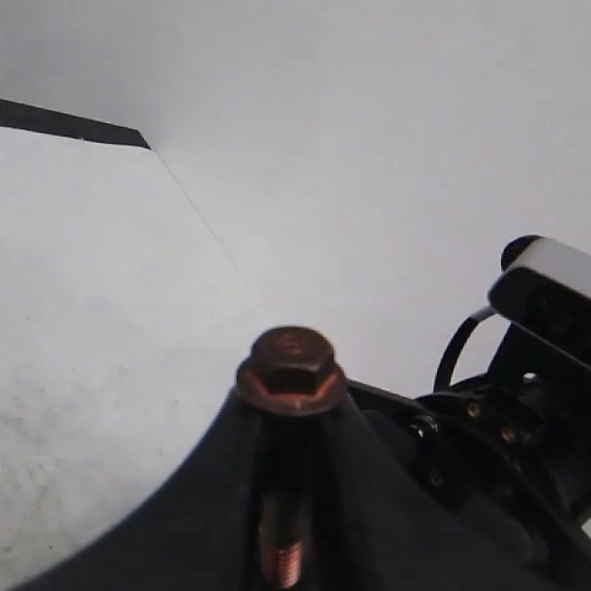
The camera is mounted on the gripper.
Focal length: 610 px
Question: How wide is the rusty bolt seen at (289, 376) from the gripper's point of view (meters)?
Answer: I'd say 0.019 m.

